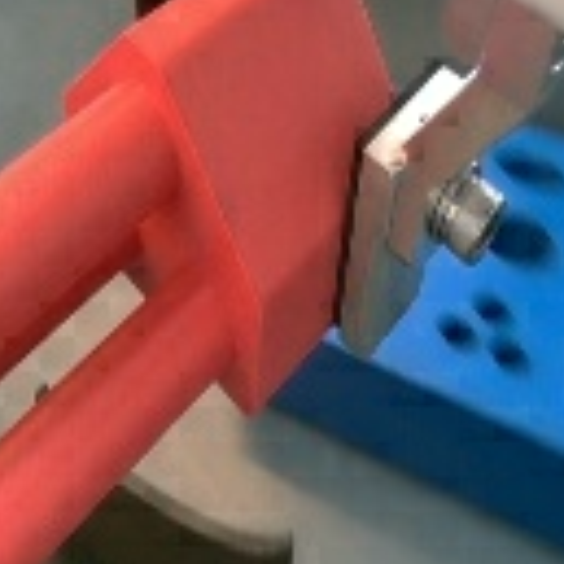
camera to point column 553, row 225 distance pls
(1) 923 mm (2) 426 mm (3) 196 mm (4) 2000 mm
2
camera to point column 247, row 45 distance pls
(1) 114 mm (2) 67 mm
1
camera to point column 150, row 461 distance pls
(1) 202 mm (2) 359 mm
2
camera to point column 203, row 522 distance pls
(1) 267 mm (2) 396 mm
1
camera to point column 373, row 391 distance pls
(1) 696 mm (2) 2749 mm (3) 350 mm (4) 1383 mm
3
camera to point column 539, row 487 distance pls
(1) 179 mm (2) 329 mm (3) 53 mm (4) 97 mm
2
